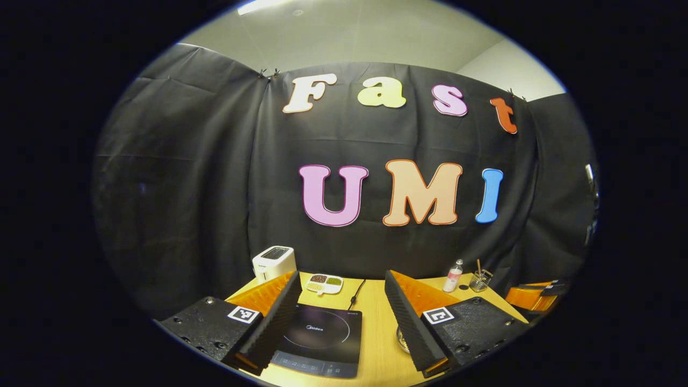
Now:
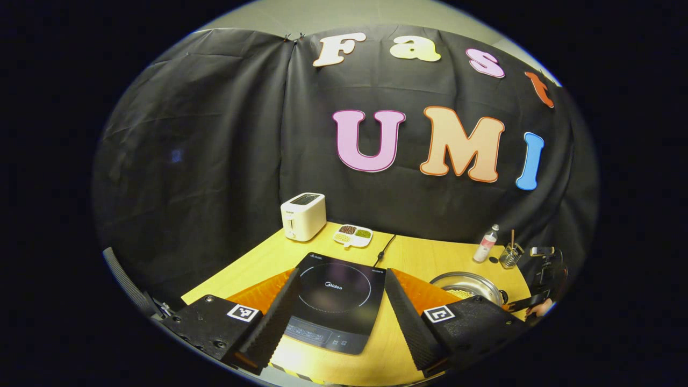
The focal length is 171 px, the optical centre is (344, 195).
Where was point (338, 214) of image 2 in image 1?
[308, 264]
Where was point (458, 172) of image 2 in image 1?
[418, 220]
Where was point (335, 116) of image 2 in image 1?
[302, 171]
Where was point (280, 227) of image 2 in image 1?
[253, 277]
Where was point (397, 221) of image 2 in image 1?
[365, 266]
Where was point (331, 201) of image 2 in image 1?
[300, 253]
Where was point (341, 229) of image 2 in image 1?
[312, 278]
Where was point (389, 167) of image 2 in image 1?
[353, 222]
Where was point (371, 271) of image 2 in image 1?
[347, 314]
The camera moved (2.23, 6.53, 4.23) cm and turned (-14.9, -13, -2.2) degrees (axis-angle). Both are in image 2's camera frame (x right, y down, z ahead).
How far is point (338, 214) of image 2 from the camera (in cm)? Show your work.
Match in image 1: (308, 264)
Lens distortion: too large to triangulate
Depth by eye ≈ 80.9 cm
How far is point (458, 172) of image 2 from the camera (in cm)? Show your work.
Match in image 1: (418, 220)
Lens distortion: too large to triangulate
Depth by eye ≈ 55.0 cm
